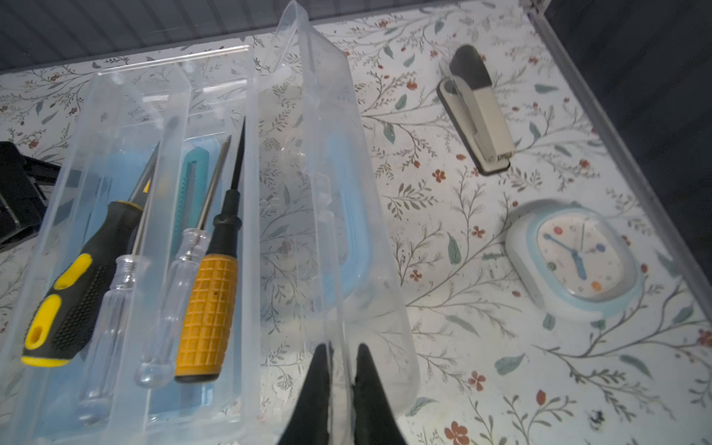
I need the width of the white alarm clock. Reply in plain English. The breadth of the white alarm clock is about 0.10 m.
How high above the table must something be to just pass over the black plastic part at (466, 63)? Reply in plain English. The top of the black plastic part at (466, 63) is 0.06 m above the table.
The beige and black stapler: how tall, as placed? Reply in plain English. In this pose, the height of the beige and black stapler is 0.06 m.
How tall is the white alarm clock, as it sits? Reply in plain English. The white alarm clock rises 0.04 m from the table.
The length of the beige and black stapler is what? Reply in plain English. The length of the beige and black stapler is about 0.15 m.
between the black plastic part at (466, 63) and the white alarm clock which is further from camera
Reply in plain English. Of the black plastic part at (466, 63) and the white alarm clock, the one sitting further away is the black plastic part.
